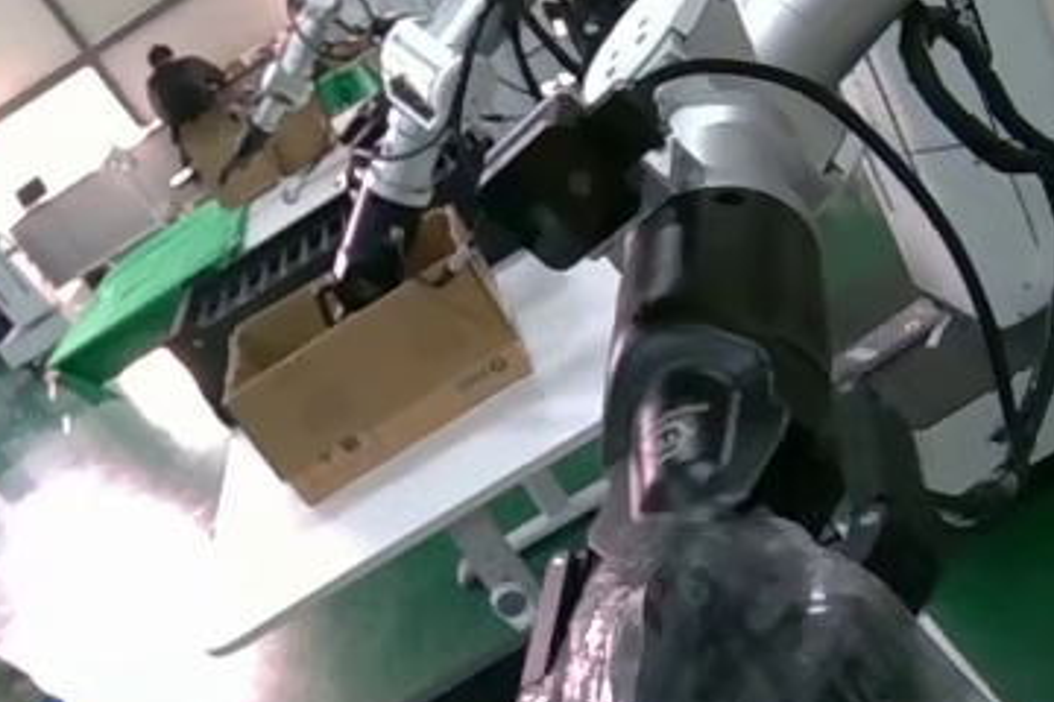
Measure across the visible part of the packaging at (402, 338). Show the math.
Real size ≈ 31.1 cm
Endpoints: (246, 432), (492, 285)
Size in the image = √((492 − 246)² + (432 − 285)²) = 287 px
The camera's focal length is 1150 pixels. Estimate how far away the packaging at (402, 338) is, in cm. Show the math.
Distance from the camera = focal length × real size ÷ size in the image = 1150 × 31.1 ÷ 287 = 124.6 cm
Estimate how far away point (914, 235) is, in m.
1.74
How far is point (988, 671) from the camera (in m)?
1.51
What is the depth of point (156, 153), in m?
7.09
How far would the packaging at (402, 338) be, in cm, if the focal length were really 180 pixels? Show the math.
Distance from the camera = focal length × real size ÷ size in the image = 180 × 31.1 ÷ 287 = 19.5 cm
